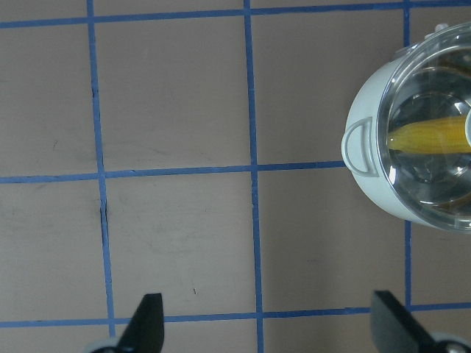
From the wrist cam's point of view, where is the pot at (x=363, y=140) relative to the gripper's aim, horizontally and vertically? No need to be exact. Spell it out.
Fourteen centimetres right; eight centimetres up.

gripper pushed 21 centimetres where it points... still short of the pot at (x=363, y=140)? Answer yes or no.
Yes.

